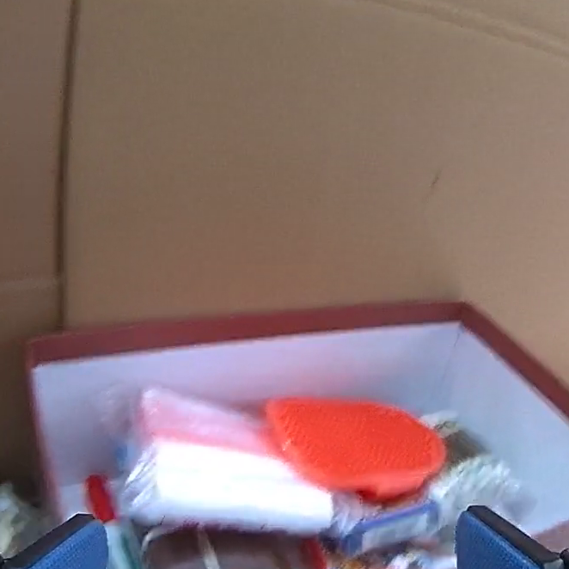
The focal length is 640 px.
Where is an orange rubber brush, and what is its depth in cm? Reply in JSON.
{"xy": [357, 446], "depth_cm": 34.3}
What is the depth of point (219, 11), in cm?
25.1
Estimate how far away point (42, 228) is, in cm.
27.3
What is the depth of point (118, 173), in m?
0.274
